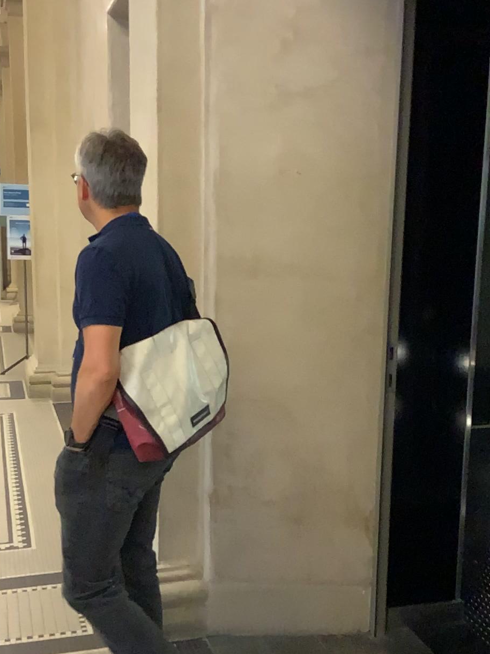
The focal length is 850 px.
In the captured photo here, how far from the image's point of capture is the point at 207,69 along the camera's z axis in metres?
2.95

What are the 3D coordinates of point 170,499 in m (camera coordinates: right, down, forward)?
(-0.27, 0.64, 3.14)

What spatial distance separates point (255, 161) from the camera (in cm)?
298

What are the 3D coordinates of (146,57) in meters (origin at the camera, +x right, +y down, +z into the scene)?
(-0.34, -0.94, 3.04)

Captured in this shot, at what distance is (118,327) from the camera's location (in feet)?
7.28

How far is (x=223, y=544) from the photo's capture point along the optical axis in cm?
318

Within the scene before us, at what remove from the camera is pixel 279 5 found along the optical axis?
2913 mm

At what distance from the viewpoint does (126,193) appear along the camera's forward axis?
7.74 ft

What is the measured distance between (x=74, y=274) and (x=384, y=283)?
1.20 m

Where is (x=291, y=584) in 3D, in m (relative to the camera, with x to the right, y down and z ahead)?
(0.18, 0.98, 3.19)

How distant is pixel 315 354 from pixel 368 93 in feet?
3.01

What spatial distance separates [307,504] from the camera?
3.15 meters

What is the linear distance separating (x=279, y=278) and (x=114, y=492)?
1060 millimetres

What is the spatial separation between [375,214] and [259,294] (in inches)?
19.5

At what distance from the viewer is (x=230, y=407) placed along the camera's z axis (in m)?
3.08

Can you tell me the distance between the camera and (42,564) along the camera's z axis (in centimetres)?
380
